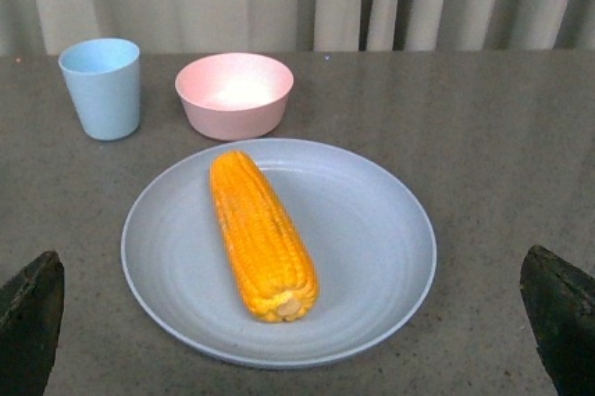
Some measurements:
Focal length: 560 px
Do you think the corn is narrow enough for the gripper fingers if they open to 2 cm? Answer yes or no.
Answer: no
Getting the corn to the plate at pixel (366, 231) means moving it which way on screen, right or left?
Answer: right
